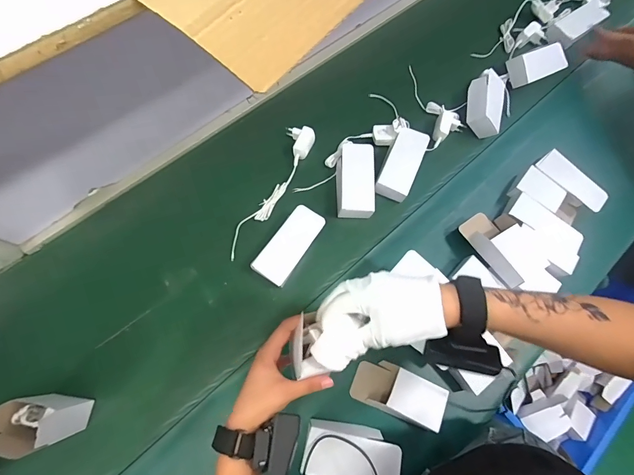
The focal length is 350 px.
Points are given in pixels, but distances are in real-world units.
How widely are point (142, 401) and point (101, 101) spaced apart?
518mm

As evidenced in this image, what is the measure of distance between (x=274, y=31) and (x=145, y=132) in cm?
53.0

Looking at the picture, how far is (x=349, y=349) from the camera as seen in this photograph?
1.201 ft

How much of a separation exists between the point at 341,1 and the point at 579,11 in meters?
1.005

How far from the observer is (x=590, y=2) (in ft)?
2.913

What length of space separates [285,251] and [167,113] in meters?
0.367

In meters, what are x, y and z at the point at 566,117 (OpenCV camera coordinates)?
(0.606, -0.291, 0.813)

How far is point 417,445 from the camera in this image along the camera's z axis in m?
0.563

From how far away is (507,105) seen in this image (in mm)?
782

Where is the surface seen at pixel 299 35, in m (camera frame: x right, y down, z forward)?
(-0.013, -0.151, 0.255)

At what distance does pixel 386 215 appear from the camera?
2.282ft

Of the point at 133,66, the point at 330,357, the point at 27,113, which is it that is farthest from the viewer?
the point at 133,66

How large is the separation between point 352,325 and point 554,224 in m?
0.518

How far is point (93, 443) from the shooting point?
0.558 m

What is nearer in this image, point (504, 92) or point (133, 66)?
point (133, 66)

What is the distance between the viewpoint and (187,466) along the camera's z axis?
1.846 ft

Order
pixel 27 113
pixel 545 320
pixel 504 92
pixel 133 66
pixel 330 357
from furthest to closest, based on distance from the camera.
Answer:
pixel 504 92 > pixel 133 66 > pixel 27 113 > pixel 330 357 > pixel 545 320

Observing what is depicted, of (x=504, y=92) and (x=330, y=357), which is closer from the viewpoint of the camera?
(x=330, y=357)

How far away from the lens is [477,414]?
0.603 metres

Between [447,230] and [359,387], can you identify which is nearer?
[359,387]

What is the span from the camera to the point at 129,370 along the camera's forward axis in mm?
603

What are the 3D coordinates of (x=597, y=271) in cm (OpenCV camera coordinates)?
(52.8, 6.3, 63.4)

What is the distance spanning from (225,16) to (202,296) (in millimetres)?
479
